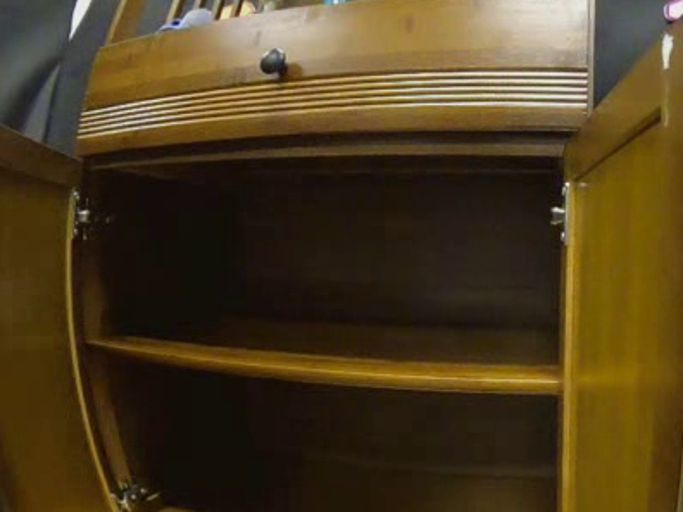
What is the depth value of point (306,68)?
49.8 centimetres
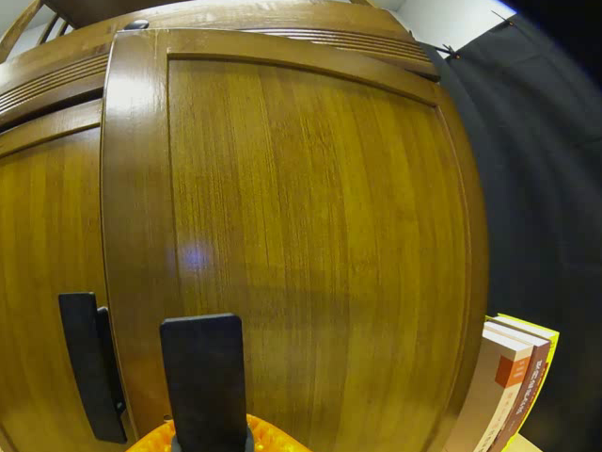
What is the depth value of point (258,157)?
17.3 centimetres
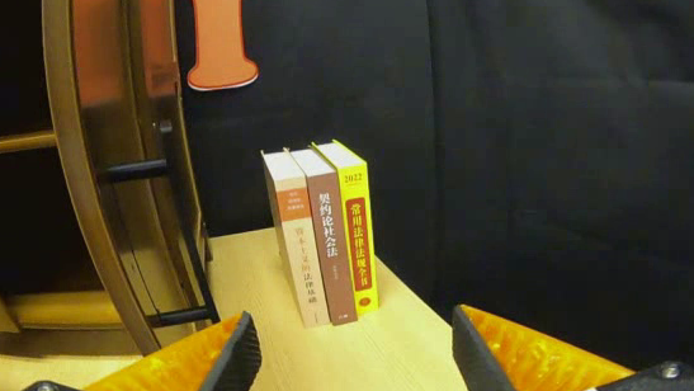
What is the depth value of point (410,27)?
101.3 centimetres
